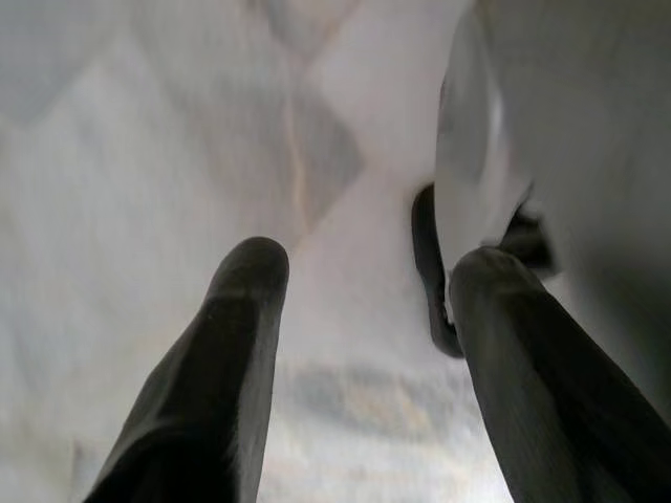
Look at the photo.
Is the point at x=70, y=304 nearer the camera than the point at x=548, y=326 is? no
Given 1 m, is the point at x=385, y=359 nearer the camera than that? yes
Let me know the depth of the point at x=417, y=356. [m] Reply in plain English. Along the camera's viewing axis, the point at x=417, y=356 is 0.519 m out.
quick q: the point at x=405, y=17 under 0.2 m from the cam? no
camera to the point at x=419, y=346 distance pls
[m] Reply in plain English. In camera coordinates, the point at x=419, y=346 has a depth of 0.518 m.
